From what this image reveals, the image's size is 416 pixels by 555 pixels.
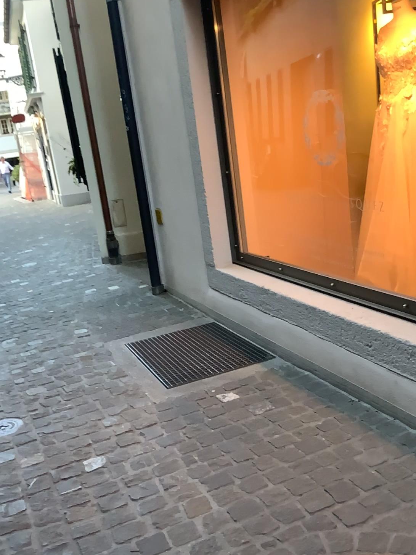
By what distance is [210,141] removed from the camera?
12.8 feet

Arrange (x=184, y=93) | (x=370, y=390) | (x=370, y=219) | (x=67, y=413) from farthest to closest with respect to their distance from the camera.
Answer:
(x=184, y=93)
(x=370, y=219)
(x=67, y=413)
(x=370, y=390)

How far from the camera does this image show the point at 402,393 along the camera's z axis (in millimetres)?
2385

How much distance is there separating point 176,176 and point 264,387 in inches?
75.8

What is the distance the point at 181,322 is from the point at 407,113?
1.99 metres

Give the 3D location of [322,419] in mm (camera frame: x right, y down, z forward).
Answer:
(484, 602, 2565)

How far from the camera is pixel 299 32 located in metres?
3.86

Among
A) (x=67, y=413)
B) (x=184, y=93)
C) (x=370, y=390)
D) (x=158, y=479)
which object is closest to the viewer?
(x=158, y=479)

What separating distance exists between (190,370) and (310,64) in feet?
6.84

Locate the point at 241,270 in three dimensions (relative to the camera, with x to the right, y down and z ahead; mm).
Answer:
(203, -41, 3648)

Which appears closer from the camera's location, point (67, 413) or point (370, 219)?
point (67, 413)

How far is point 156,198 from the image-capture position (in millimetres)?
4798

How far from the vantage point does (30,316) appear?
16.2 feet

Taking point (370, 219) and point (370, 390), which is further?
point (370, 219)

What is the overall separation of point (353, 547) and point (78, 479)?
43.7 inches

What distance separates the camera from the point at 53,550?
193 cm

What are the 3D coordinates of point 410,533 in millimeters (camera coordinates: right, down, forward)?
(593, 749, 1755)

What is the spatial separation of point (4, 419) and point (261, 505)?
61.3 inches

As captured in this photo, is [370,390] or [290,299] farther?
[290,299]

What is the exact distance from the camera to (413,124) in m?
3.47

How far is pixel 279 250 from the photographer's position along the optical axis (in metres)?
4.10

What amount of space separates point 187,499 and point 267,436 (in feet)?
1.65

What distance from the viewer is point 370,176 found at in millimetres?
3638
